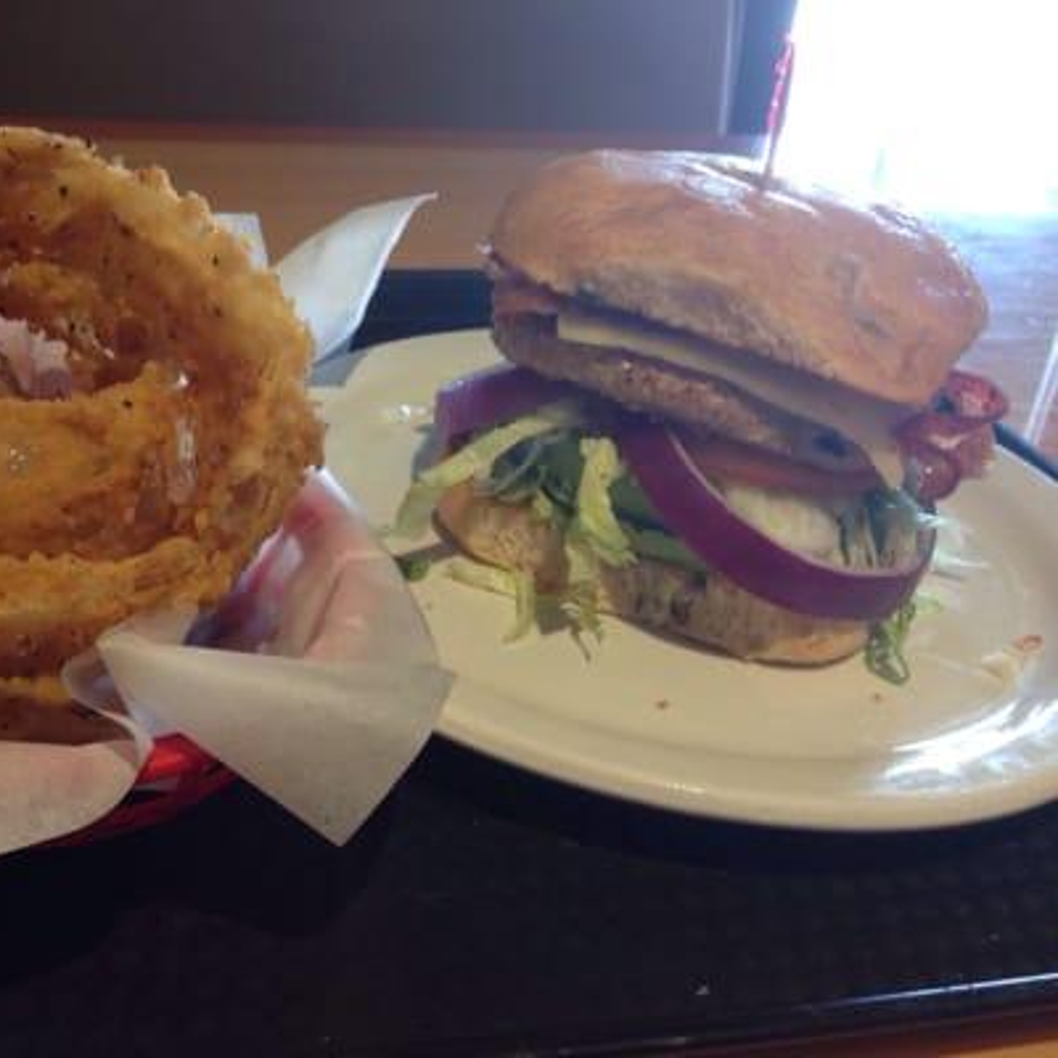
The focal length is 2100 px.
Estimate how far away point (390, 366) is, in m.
0.569
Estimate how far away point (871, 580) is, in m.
0.469
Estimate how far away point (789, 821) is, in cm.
40.4
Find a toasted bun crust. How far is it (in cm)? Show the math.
Position in the image: (749, 263)
Endpoints: (511, 199), (982, 326)
Apparent size = sqrt((982 - 511)^2 + (326 - 199)^2) = 488 px
Real size: about 11.0 cm
Depth = focal length * real size / apparent size = 2100 * 11.0 / 488 = 47.3 cm
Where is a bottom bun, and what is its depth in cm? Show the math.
Position in the image: (649, 591)
Endpoints: (437, 511), (850, 654)
Apparent size = sqrt((850 - 437)^2 + (654 - 511)^2) = 437 px
Real size: about 9.9 cm
Depth = focal length * real size / apparent size = 2100 * 9.9 / 437 = 47.6 cm
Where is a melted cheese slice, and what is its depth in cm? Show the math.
Position in the image: (757, 382)
Endpoints: (562, 313), (900, 450)
Apparent size = sqrt((900 - 562)^2 + (450 - 313)^2) = 365 px
Real size: about 8.1 cm
Depth = focal length * real size / apparent size = 2100 * 8.1 / 365 = 46.6 cm
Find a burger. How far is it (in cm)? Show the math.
Position in the image: (710, 411)
Endpoints: (440, 400), (995, 416)
Apparent size = sqrt((995 - 440)^2 + (416 - 400)^2) = 555 px
Real size: about 12.7 cm
Depth = focal length * real size / apparent size = 2100 * 12.7 / 555 = 48.1 cm
